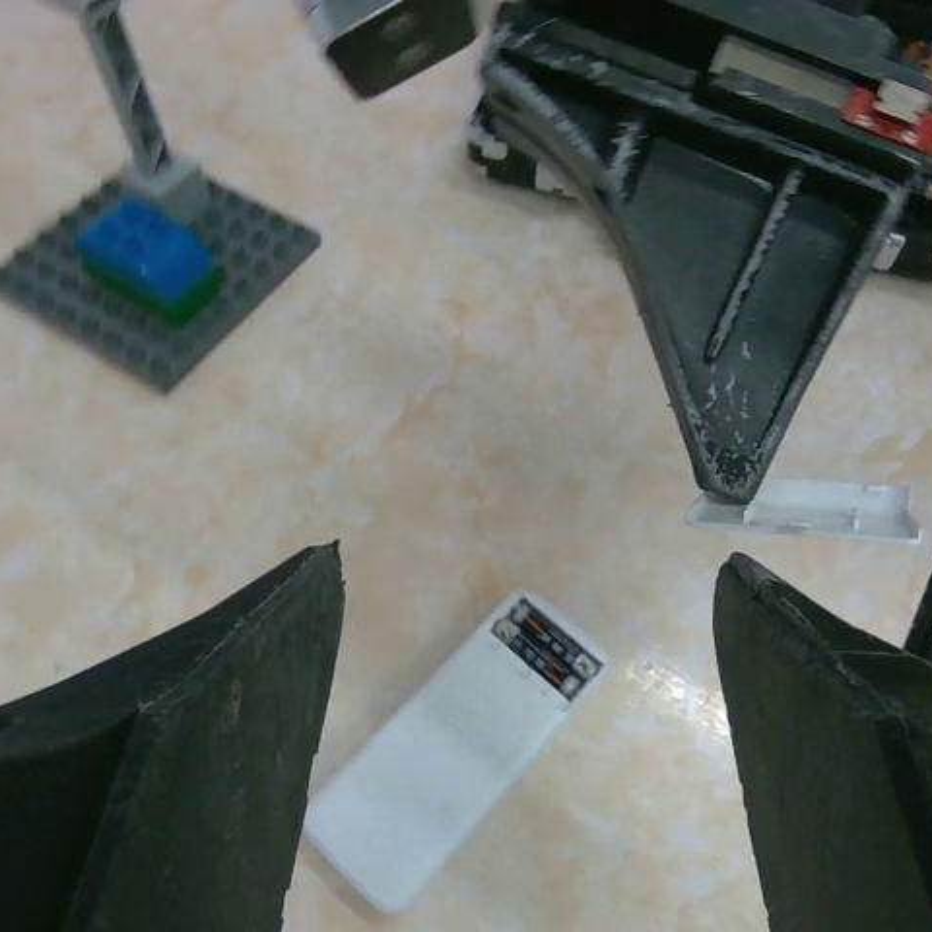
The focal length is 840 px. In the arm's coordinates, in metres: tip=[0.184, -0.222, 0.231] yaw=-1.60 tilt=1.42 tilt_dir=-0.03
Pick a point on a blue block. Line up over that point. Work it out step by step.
Blue block: pixel (133, 243)
Spot straight below the gripper: (516, 802)
Gap right in the image ≈ -0.189 m
Gap up in the image ≈ 0.246 m
Image right, in the arm's axes = (cos(yaw), sin(yaw)) = (cos(-1.60), sin(-1.60)) = (-0.029, -1.000)
Image up, in the arm's axes = (-sin(yaw), cos(yaw)) = (1.000, -0.029)
Move = gap right × image right + gap up × image up = -0.189 × (-0.029, -1.000) + 0.246 × (1.000, -0.029) = (0.251, 0.182) m
Goal = tip + move = (0.184, -0.222) + (0.251, 0.182) = (0.435, -0.040) m
Distance to move = √(0.251² + 0.182²) = 0.310 m
Lined up to begin with (within 0.02 m)? 0.310 ≥ 0.02, so no
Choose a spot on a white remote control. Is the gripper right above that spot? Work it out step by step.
White remote control: pixel (412, 795)
Spot straight below the gripper: (516, 802)
Gap right in the image ≈ -0.040 m
Gap up in the image ≈ -0.001 m
Image right, in the arm's axes = (cos(yaw), sin(yaw)) = (cos(-1.60), sin(-1.60)) = (-0.029, -1.000)
Image up, in the arm's axes = (-sin(yaw), cos(yaw)) = (1.000, -0.029)
Move = gap right × image right + gap up × image up = -0.040 × (-0.029, -1.000) + (-0.001) × (1.000, -0.029) = (0.000, 0.040) m
Goal = tip + move = (0.184, -0.222) + (0.000, 0.040) = (0.184, -0.182) m
Distance to move = √(0.000² + 0.040²) = 0.040 m
Lined up (within 0.02 m)? 0.040 ≥ 0.02, so no
